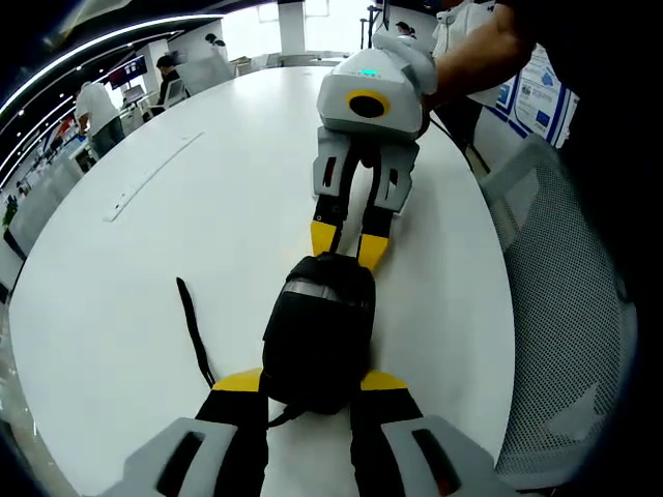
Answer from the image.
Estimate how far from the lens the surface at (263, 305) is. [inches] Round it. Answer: 7 in.
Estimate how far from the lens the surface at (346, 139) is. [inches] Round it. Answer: 7 in.
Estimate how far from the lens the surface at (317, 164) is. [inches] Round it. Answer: 7 in.
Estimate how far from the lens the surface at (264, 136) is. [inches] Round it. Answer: 14 in.
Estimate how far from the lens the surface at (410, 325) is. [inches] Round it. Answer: 6 in.
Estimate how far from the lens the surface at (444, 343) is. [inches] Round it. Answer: 6 in.
